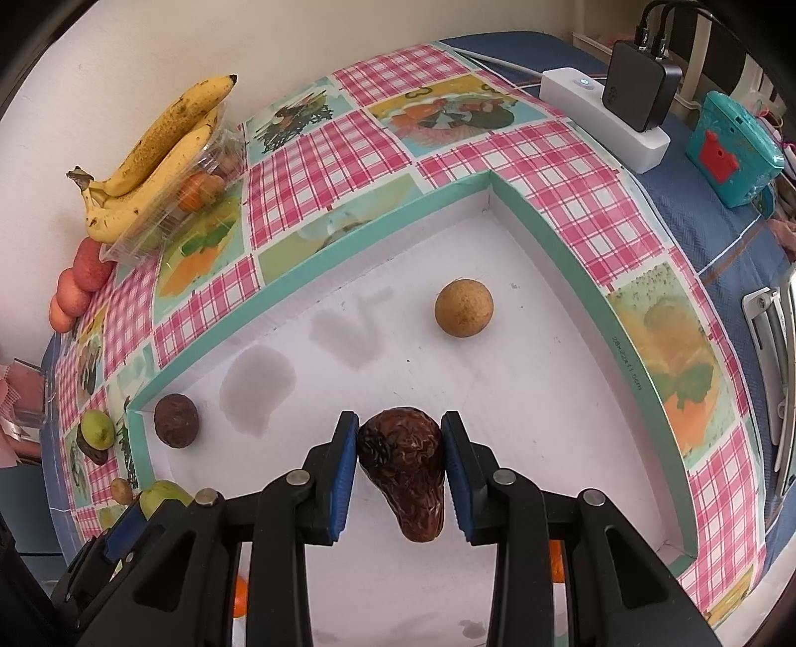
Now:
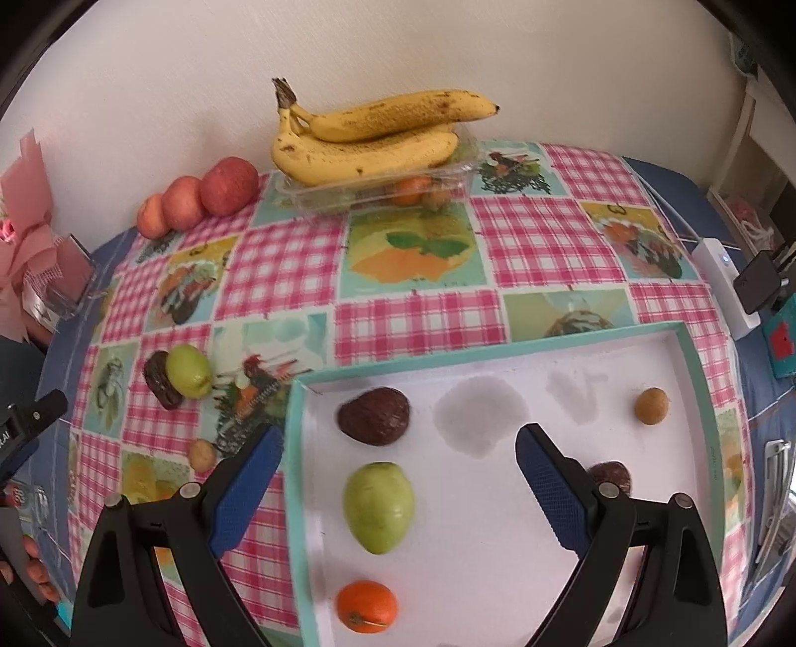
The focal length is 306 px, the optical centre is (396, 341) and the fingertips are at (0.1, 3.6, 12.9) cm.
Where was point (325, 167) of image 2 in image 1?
[116, 223]
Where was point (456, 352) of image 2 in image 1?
[201, 337]
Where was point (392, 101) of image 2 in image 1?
[146, 134]
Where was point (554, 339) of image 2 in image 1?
[284, 277]
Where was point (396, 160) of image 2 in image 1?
[157, 185]
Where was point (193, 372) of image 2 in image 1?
[95, 429]
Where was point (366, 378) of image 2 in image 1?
[166, 390]
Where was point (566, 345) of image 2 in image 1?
[308, 277]
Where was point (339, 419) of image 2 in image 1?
[157, 433]
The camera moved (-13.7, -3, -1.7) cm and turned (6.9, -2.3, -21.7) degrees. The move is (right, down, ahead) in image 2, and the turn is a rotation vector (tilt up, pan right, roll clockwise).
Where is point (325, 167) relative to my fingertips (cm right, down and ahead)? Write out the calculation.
Same point in image 1: (116, 223)
Lens distortion: too large to triangulate
Depth by eye ≈ 21.6 cm
Right of the camera ≈ -5.9 cm
Down from the camera ≈ -14.2 cm
From the fingertips = (right, down, depth) - fingertips = (-5.9, -14.2, 21.6) - (0.1, 3.6, 12.9) = (-6.0, -17.8, 8.7) cm
Is that point where the fingertips would close? no
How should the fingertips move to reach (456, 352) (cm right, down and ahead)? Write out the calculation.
Same point in image 1: (201, 337)
Lens distortion: too large to triangulate
Depth by eye ≈ 17.2 cm
Right of the camera = (x - centre x) · depth / focal length = (456 - 396) · 17.2 / 306 = 3.4 cm
Down from the camera = (y - centre y) · depth / focal length = (352 - 341) · 17.2 / 306 = 0.6 cm
From the fingertips = (right, down, depth) - fingertips = (3.4, 0.6, 17.2) - (0.1, 3.6, 12.9) = (3.3, -3.0, 4.3) cm
Is that point where the fingertips would close? no
